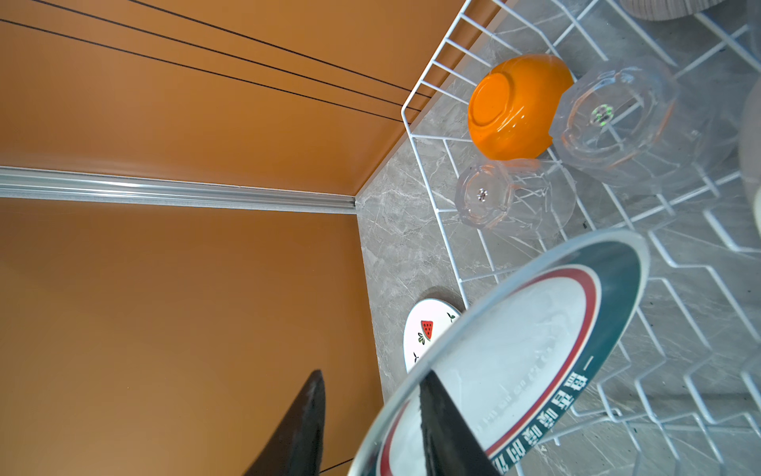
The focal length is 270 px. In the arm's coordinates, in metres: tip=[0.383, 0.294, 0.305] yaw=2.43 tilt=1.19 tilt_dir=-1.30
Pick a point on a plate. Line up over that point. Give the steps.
Plate: at (519, 356)
Spot straight below the gripper: (489, 353)
Error right in the image: about -0.011 m, ignoring height (the point only appears right of the landing spot because of the viewpoint)
Error up in the image: about -0.011 m
Image right, in the arm's axes = (cos(yaw), sin(yaw)) = (cos(2.43), sin(2.43)) = (-0.757, 0.653)
Image up, in the arm's axes = (-sin(yaw), cos(yaw)) = (-0.653, -0.757)
Move = error right * image right + error up * image up = -0.011 * (-0.757, 0.653) + (-0.011) * (-0.653, -0.757) = (0.016, 0.001) m
Goal = tip + move = (0.383, 0.294) + (0.016, 0.001) = (0.399, 0.295) m
Length of the move = sqrt(0.016^2 + 0.001^2) = 0.016 m
Lined up to begin with (within 0.02 m)? 0.016 < 0.02, so yes
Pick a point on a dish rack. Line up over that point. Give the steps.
Dish rack: at (664, 415)
Spot straight below the gripper: (489, 353)
Error right in the image: about -0.015 m, ignoring height (the point only appears right of the landing spot because of the viewpoint)
Error up in the image: about -0.088 m
Image right, in the arm's axes = (cos(yaw), sin(yaw)) = (cos(2.43), sin(2.43)) = (-0.757, 0.653)
Image up, in the arm's axes = (-sin(yaw), cos(yaw)) = (-0.653, -0.757)
Move = error right * image right + error up * image up = -0.015 * (-0.757, 0.653) + (-0.088) * (-0.653, -0.757) = (0.069, 0.057) m
Goal = tip + move = (0.383, 0.294) + (0.069, 0.057) = (0.452, 0.351) m
Length of the move = sqrt(0.069^2 + 0.057^2) = 0.089 m
Lined up to begin with (within 0.02 m)? 0.089 >= 0.02, so no
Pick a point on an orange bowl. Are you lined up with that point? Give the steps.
Orange bowl: at (516, 96)
Spot straight below the gripper: (489, 353)
Error right in the image: about -0.080 m, ignoring height (the point only appears right of the landing spot because of the viewpoint)
Error up in the image: about 0.190 m
Image right, in the arm's axes = (cos(yaw), sin(yaw)) = (cos(2.43), sin(2.43)) = (-0.757, 0.653)
Image up, in the arm's axes = (-sin(yaw), cos(yaw)) = (-0.653, -0.757)
Move = error right * image right + error up * image up = -0.080 * (-0.757, 0.653) + 0.190 * (-0.653, -0.757) = (-0.064, -0.196) m
Goal = tip + move = (0.383, 0.294) + (-0.064, -0.196) = (0.319, 0.098) m
Length of the move = sqrt((-0.064)^2 + (-0.196)^2) = 0.206 m
Lined up (within 0.02 m)? 0.206 >= 0.02, so no
